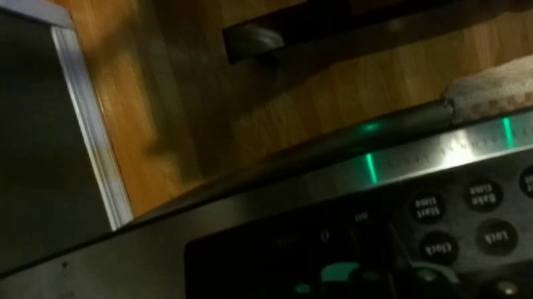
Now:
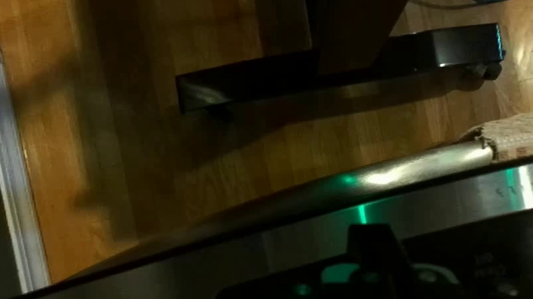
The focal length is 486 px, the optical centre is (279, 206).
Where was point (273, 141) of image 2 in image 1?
[319, 81]
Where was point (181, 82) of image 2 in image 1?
[227, 34]
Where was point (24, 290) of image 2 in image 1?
[113, 226]
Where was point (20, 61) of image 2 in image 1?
[88, 26]
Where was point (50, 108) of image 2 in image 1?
[118, 67]
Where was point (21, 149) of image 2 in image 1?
[98, 107]
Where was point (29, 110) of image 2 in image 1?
[101, 71]
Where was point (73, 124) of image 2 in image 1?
[139, 80]
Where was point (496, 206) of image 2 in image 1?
[376, 178]
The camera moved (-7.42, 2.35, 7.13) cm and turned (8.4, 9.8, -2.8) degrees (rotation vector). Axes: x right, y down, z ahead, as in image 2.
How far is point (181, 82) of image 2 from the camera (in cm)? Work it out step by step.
Same point in image 1: (227, 34)
Lens distortion: small
Without the rotation = (227, 34) rotated by (-8.4, -9.8, 2.8) degrees = (151, 102)
Disparity in x = 151 - 181 = -30 px
Pixels from centre = 151 - 279 = -128 px
Depth = (focal length * move right - pixels from centre * move ahead) / disparity = (486 * (-7.42) - (-128) * 7.13) / (-30) = (-3606.12 - (-912.64)) / (-30) = -2693.48 / (-30) = 89.8 cm
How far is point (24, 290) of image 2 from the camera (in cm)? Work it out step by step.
Same point in image 1: (113, 226)
Lens distortion: small
Without the rotation = (113, 226) rotated by (-8.4, -9.8, 2.8) degrees = (7, 292)
Disparity in x = 7 - 24 = -17 px
Pixels from centre = 7 - 279 = -272 px
Depth = (focal length * move right - pixels from centre * move ahead) / disparity = (486 * (-7.42) - (-272) * 7.13) / (-17) = (-3606.12 - (-1939.36)) / (-17) = -1666.76 / (-17) = 98.0 cm
